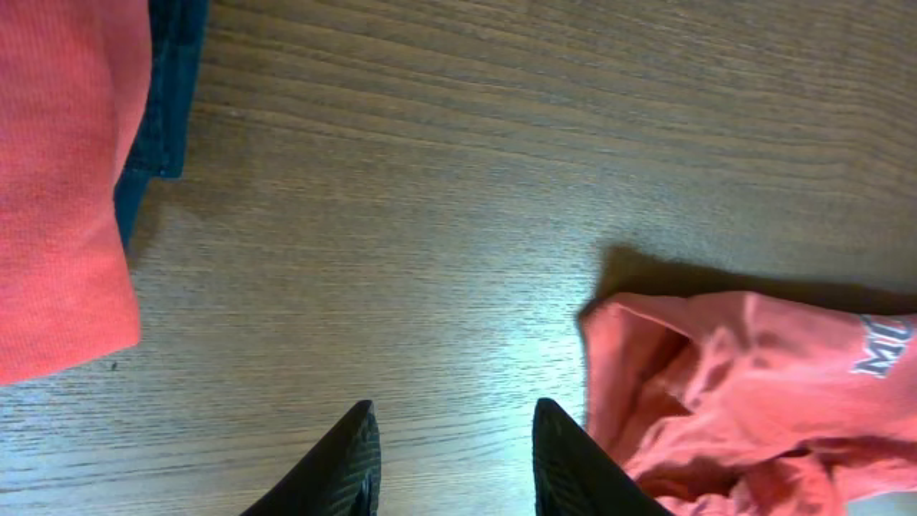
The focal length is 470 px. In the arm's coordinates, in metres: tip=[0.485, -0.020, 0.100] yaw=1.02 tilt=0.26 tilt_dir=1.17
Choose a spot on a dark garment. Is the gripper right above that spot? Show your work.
Dark garment: pixel (169, 70)
Spot straight below the gripper: (388, 235)
Gap right in the image ≈ -0.062 m
Gap up in the image ≈ 0.064 m
Image right, in the arm's axes = (cos(yaw), sin(yaw)) = (cos(1.02), sin(1.02)) = (0.523, 0.852)
Image up, in the arm's axes = (-sin(yaw), cos(yaw)) = (-0.852, 0.523)
Move = gap right × image right + gap up × image up = -0.062 × (0.523, 0.852) + 0.064 × (-0.852, 0.523) = (-0.087, -0.019) m
New position = tip + move = (0.485, -0.020) + (-0.087, -0.019) = (0.398, -0.039) m
Length of the move = √((-0.087)² + (-0.019)²) = 0.089 m
Lined up (within 0.02 m)? 0.089 ≥ 0.02, so no
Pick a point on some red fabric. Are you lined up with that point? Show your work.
Red fabric: pixel (752, 387)
Spot straight below the gripper: (388, 235)
Gap right in the image ≈ 0.210 m
Gap up in the image ≈ -0.111 m
Image right, in the arm's axes = (cos(yaw), sin(yaw)) = (cos(1.02), sin(1.02)) = (0.523, 0.852)
Image up, in the arm's axes = (-sin(yaw), cos(yaw)) = (-0.852, 0.523)
Move = gap right × image right + gap up × image up = 0.210 × (0.523, 0.852) + (-0.111) × (-0.852, 0.523) = (0.204, 0.121) m
New position = tip + move = (0.485, -0.020) + (0.204, 0.121) = (0.689, 0.101) m
Length of the move = √(0.204² + 0.121²) = 0.237 m
Lined up (within 0.02 m)? 0.237 ≥ 0.02, so no
